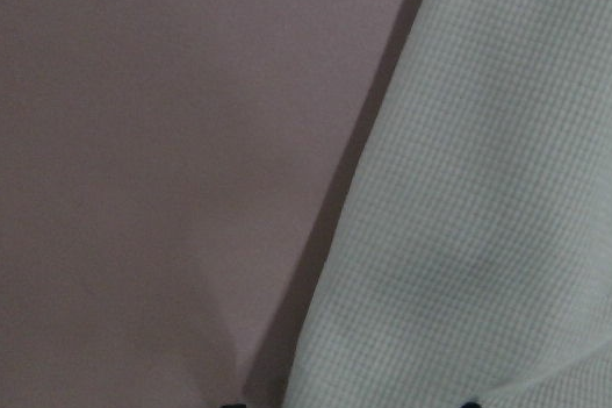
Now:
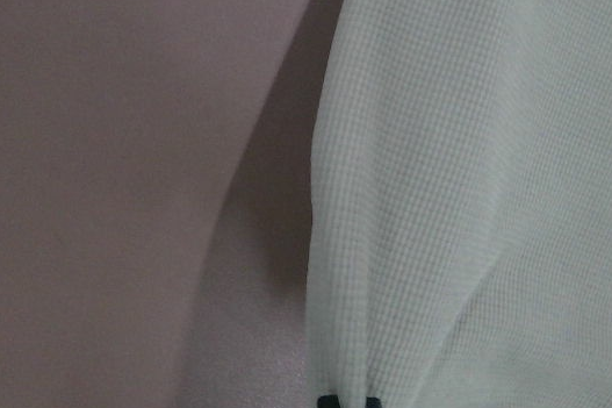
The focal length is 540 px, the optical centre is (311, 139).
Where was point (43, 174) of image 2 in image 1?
[66, 214]
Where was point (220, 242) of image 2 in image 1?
[271, 298]
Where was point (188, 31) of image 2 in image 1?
[240, 45]
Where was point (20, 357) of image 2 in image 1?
out of view
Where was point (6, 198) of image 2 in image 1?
[22, 241]
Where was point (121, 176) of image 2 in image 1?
[157, 217]
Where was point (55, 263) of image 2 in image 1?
[77, 319]
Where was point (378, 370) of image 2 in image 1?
out of view
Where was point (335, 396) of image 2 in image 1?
out of view
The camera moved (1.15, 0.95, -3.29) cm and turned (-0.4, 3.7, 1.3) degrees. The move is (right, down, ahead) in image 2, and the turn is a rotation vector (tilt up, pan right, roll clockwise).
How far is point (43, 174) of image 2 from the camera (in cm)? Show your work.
In image 1: (66, 214)
Lens distortion: small
Corrected for the turn = (66, 214) rotated by (0.4, -3.7, -1.3) degrees = (25, 219)
Parallax in y = 219 − 174 = 45 px
Pixels from centre = 219 − 139 = 80 px
Depth = (focal length × move down − pixels from centre × move ahead) ÷ parallax = (540 × 0.95 − 80 × (-3.29)) ÷ 45 = (513 − (-263.2)) ÷ 45 = 776.2 ÷ 45 = 17.2 cm
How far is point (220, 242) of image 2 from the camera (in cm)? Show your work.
In image 1: (271, 298)
Lens distortion: small
Corrected for the turn = (271, 298) rotated by (0.4, -3.7, -1.3) degrees = (239, 296)
Parallax in y = 296 − 242 = 54 px
Pixels from centre = 296 − 139 = 157 px
Depth = (focal length × move down − pixels from centre × move ahead) ÷ parallax = (540 × 0.95 − 157 × (-3.29)) ÷ 54 = (513 − (-516.53)) ÷ 54 = 1029.53 ÷ 54 = 19.1 cm
